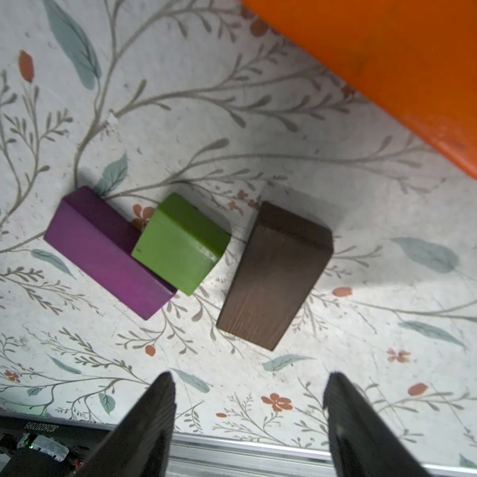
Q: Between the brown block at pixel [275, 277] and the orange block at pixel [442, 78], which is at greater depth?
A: brown block
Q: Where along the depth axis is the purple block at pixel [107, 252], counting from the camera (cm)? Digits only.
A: 11.6
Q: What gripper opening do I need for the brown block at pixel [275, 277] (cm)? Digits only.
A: 2.9
